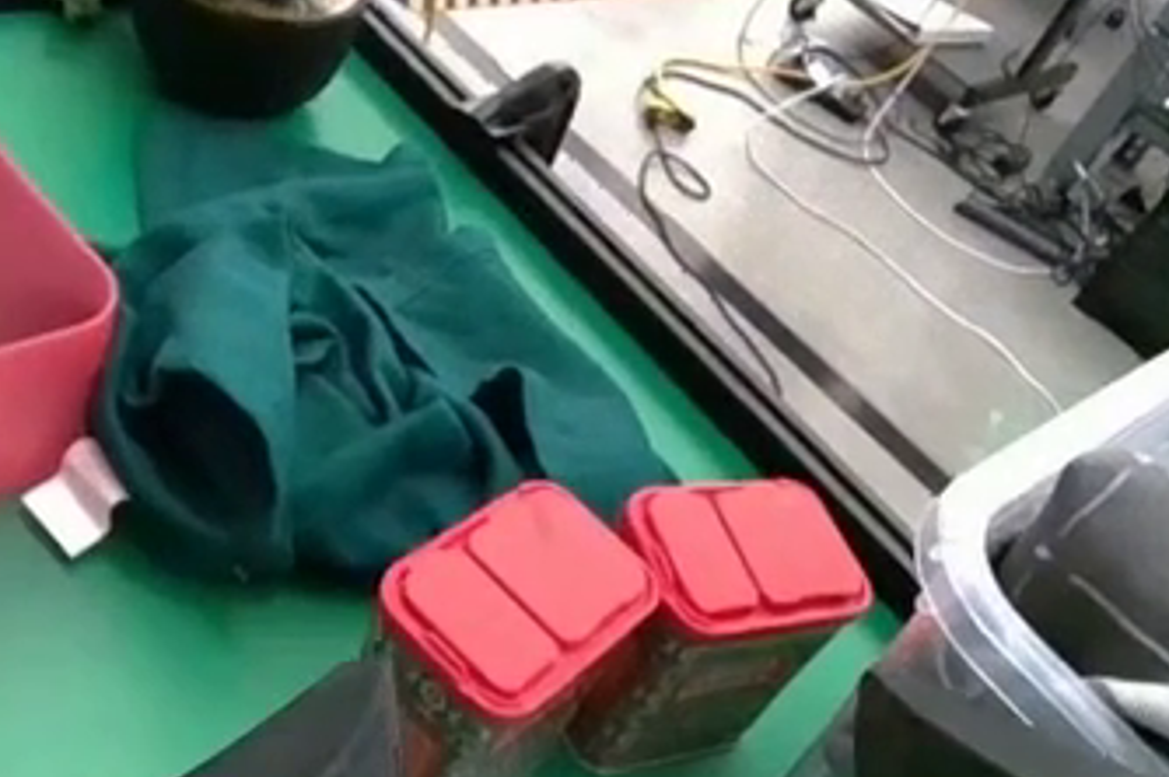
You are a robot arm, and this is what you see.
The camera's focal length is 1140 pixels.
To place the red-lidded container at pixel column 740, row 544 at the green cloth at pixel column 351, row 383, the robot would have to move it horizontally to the left in the image.
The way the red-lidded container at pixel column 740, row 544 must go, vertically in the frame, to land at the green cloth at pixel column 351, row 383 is up.
